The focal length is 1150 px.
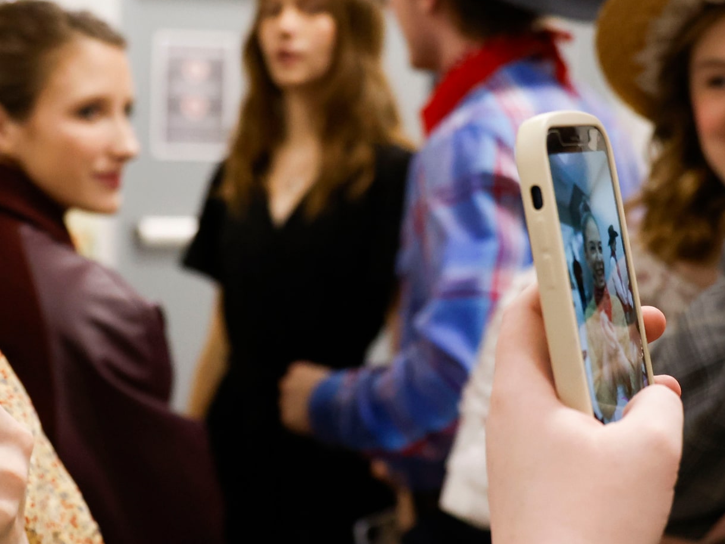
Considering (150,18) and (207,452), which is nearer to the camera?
(207,452)

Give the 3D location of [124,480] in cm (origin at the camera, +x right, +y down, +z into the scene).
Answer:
(-33, 29, 158)

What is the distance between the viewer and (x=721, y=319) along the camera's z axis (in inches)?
50.4

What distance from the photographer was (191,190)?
380 centimetres

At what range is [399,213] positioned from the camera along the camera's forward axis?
248 centimetres

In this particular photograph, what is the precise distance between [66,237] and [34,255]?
0.17 m

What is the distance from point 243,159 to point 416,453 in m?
0.94

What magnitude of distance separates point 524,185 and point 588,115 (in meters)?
0.12

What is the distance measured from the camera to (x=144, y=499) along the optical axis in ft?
5.24

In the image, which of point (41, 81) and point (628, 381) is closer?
point (628, 381)

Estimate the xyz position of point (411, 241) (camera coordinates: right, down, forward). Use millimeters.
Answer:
(92, -58, 2185)

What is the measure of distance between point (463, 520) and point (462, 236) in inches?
19.0

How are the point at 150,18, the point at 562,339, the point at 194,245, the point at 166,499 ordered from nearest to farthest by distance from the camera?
the point at 562,339, the point at 166,499, the point at 194,245, the point at 150,18

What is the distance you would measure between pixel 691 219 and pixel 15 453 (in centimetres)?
102

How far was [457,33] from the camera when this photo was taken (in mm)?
2216

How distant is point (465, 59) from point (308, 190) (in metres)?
0.52

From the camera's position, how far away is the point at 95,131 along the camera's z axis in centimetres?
183

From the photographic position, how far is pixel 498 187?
2.01m

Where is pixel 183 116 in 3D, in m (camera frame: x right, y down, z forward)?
(-0.59, -0.52, 3.82)

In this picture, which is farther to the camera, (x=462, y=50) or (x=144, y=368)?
(x=462, y=50)

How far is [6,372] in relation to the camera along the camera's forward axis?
3.74 feet

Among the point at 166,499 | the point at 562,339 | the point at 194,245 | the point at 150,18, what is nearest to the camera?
the point at 562,339

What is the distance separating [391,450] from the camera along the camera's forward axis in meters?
2.14
